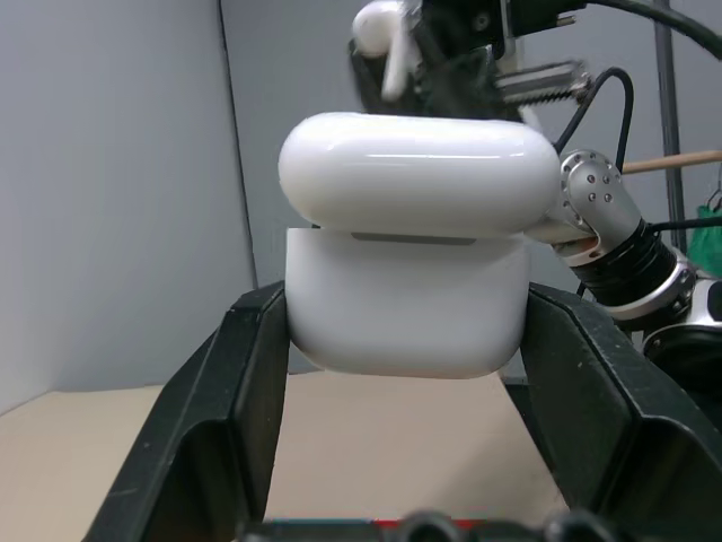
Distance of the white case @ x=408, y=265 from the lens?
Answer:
It's roughly 88 mm from the lens.
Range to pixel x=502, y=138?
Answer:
Approximately 75 mm.
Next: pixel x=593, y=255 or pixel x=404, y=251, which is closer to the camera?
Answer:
It looks like pixel x=404, y=251 is nearer.
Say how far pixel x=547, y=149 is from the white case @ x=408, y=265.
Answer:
Estimated: 32 mm.
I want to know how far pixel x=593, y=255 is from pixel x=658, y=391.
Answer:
259 mm or so.
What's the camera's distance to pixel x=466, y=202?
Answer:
It's about 76 mm away.
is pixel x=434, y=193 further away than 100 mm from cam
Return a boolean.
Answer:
false
